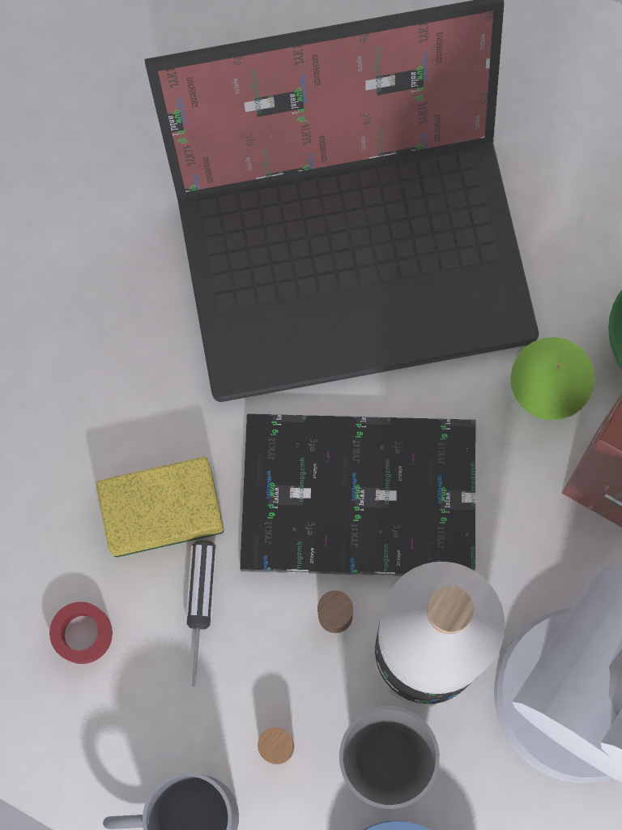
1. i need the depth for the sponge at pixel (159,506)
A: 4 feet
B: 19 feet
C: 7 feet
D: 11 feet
A
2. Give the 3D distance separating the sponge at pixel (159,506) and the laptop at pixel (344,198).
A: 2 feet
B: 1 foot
B
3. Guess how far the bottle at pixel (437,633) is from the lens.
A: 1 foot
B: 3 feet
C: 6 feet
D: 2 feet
B
